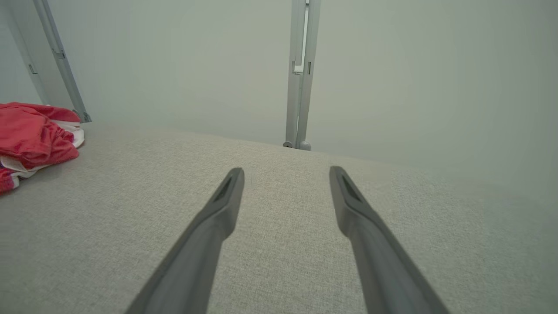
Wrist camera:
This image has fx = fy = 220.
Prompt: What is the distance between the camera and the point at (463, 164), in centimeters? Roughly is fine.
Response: 64 centimeters

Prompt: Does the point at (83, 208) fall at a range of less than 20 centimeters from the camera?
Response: no

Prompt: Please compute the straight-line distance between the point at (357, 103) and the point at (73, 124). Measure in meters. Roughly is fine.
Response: 0.72 meters

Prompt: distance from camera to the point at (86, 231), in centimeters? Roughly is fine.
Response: 23 centimeters

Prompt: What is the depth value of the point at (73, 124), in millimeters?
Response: 448 millimeters

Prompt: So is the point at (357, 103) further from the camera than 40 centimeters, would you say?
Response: yes

